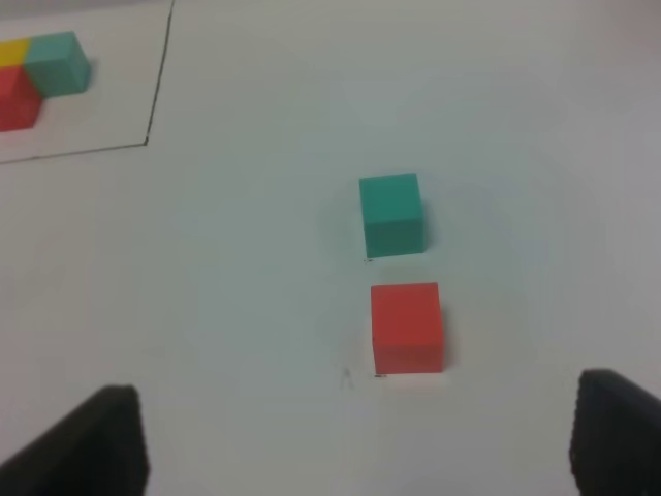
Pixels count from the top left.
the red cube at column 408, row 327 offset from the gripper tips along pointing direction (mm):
202
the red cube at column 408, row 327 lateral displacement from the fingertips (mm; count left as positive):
-40
